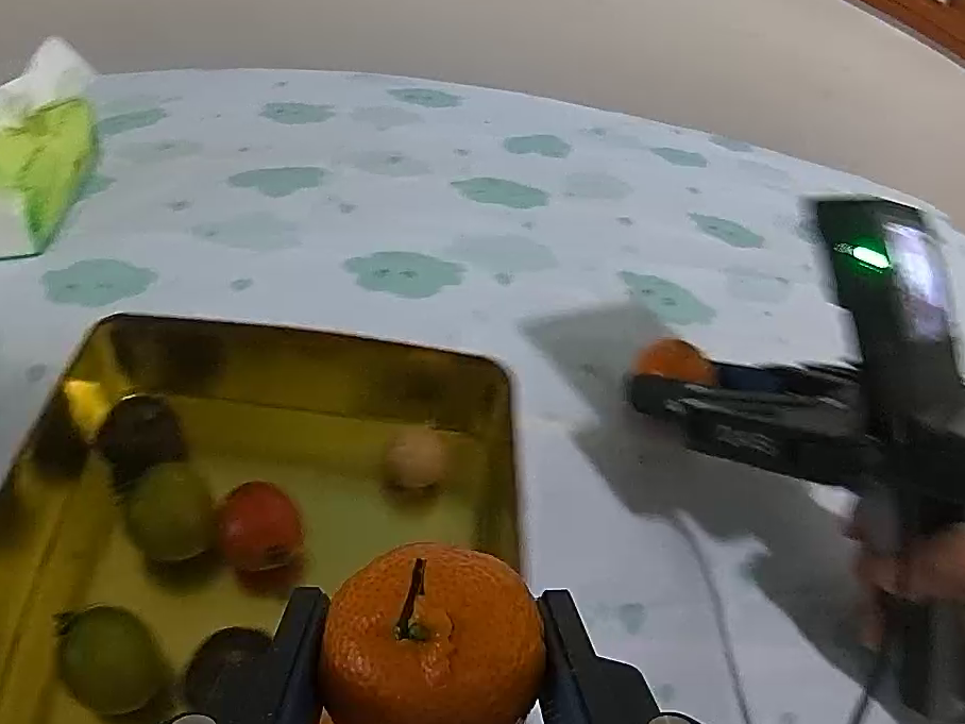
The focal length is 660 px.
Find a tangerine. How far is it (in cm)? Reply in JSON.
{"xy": [432, 660], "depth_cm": 9.1}
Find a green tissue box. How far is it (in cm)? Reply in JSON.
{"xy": [12, 185], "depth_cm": 30.9}
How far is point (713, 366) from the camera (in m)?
0.313
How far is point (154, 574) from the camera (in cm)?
22.9
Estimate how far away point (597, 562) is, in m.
0.260
